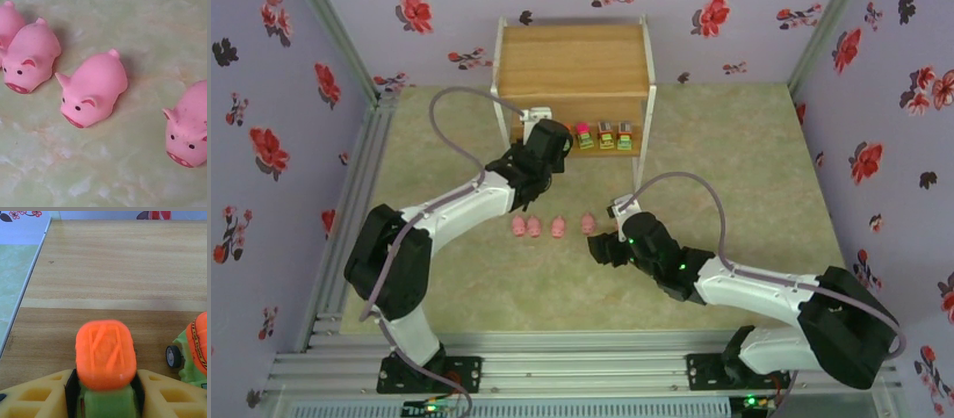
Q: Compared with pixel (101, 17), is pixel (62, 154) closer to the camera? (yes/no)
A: yes
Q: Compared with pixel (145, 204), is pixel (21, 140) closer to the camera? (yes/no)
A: no
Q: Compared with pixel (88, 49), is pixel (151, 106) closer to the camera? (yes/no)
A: yes
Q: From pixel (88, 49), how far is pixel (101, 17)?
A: 0.029 metres
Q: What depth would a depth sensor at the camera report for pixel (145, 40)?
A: 0.251 metres
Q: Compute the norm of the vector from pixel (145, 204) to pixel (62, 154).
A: 0.061 metres
